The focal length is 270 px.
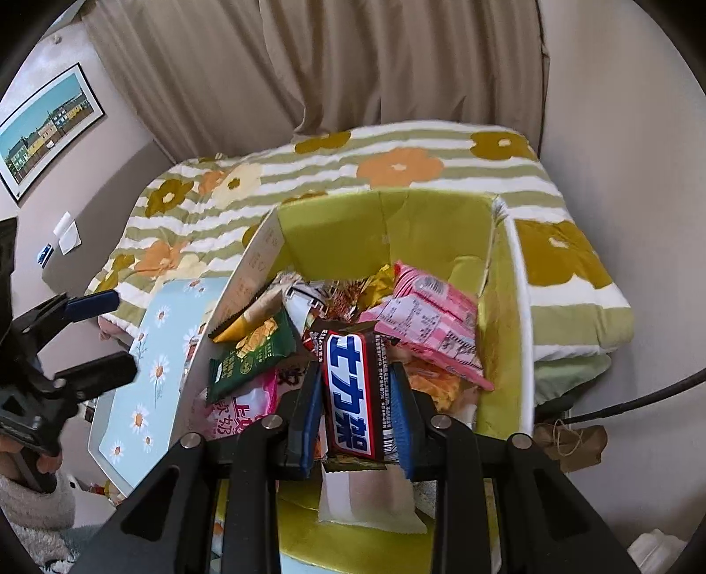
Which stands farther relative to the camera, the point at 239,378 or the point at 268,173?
the point at 268,173

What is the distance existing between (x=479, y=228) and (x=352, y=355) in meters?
0.217

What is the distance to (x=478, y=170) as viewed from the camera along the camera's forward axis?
0.710 m

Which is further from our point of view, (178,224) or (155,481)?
(178,224)

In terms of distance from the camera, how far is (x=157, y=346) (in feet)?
1.331

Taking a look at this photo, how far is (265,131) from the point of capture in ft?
4.073

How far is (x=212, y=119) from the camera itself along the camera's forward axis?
1169mm

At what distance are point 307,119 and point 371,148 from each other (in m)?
0.469

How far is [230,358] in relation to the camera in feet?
0.654

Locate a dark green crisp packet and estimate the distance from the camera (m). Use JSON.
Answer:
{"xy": [254, 353], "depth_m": 0.184}

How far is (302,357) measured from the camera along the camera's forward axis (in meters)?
0.171

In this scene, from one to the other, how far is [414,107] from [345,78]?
35.1 cm

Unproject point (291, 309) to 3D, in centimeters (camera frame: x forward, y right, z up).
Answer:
(19.5, -4.7, -0.6)

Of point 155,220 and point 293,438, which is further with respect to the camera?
point 155,220

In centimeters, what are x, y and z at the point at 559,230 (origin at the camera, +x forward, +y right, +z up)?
(48.3, 48.3, 16.7)

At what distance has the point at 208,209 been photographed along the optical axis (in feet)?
3.340

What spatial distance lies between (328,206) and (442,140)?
33.00 inches

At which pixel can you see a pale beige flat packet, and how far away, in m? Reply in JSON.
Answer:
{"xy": [366, 498], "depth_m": 0.141}

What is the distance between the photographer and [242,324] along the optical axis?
20.9cm
